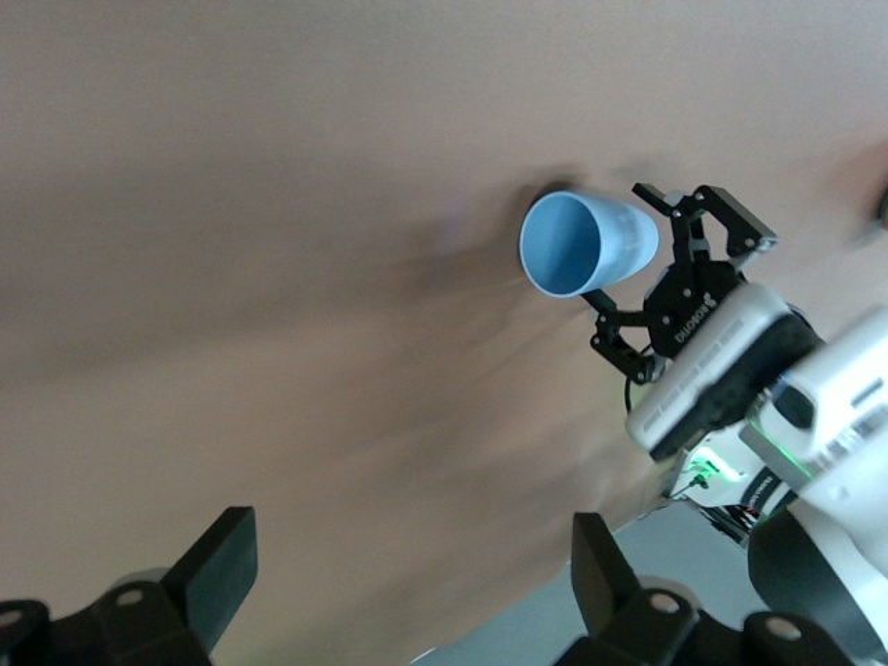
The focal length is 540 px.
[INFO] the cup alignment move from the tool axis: Right 12 cm, up 12 cm
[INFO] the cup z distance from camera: 45 cm
